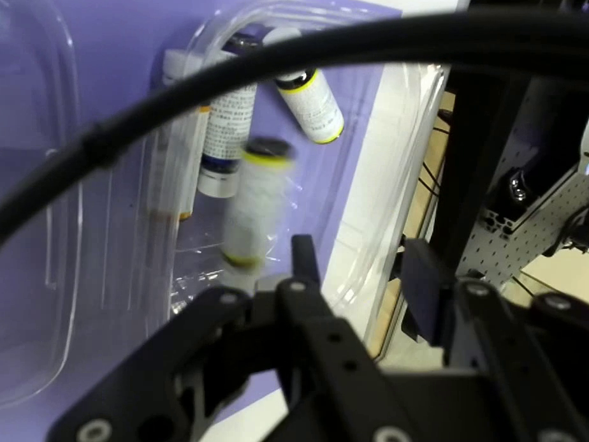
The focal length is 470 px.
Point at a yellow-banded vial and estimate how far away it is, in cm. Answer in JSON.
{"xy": [259, 200], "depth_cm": 25.1}
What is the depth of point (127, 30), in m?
0.19
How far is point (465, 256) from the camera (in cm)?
52.6
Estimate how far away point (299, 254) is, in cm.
15.1
